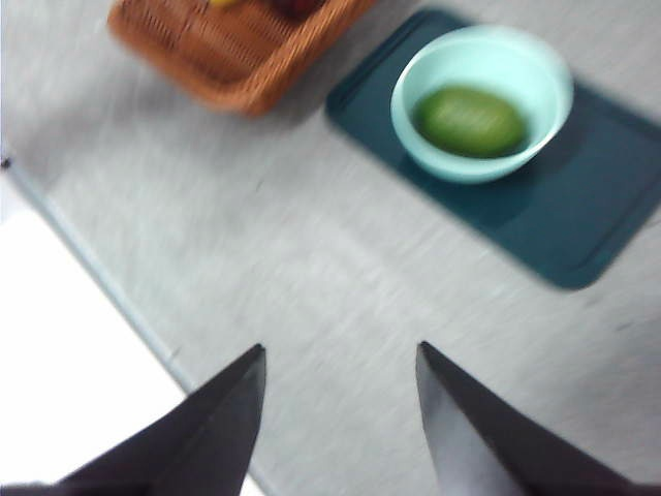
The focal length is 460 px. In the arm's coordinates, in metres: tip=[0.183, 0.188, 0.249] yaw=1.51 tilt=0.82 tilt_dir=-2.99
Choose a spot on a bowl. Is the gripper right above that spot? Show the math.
Bowl: pixel (480, 64)
Where the gripper would land: (407, 420)
Gap right in the image ≈ 0.073 m
Gap up in the image ≈ 0.263 m
Image right, in the arm's axes = (cos(yaw), sin(yaw)) = (cos(1.51), sin(1.51)) = (0.061, 0.998)
Image up, in the arm's axes = (-sin(yaw), cos(yaw)) = (-0.998, 0.061)
Move = gap right × image right + gap up × image up = 0.073 × (0.061, 0.998) + 0.263 × (-0.998, 0.061) = (-0.258, 0.089) m
New position = tip + move = (0.183, 0.188) + (-0.258, 0.089) = (-0.075, 0.277) m
Distance to move = √((-0.258)² + 0.089²) = 0.273 m
Lined up (within 0.02 m)? 0.273 ≥ 0.02, so no
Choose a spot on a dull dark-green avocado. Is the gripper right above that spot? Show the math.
Dull dark-green avocado: pixel (472, 121)
Where the gripper would land: (407, 420)
Gap right in the image ≈ 0.061 m
Gap up in the image ≈ 0.203 m
Image right, in the arm's axes = (cos(yaw), sin(yaw)) = (cos(1.51), sin(1.51)) = (0.061, 0.998)
Image up, in the arm's axes = (-sin(yaw), cos(yaw)) = (-0.998, 0.061)
Move = gap right × image right + gap up × image up = 0.061 × (0.061, 0.998) + 0.203 × (-0.998, 0.061) = (-0.199, 0.073) m
New position = tip + move = (0.183, 0.188) + (-0.199, 0.073) = (-0.016, 0.261) m
Distance to move = √((-0.199)² + 0.073²) = 0.212 m
Lined up (within 0.02 m)? 0.212 ≥ 0.02, so no
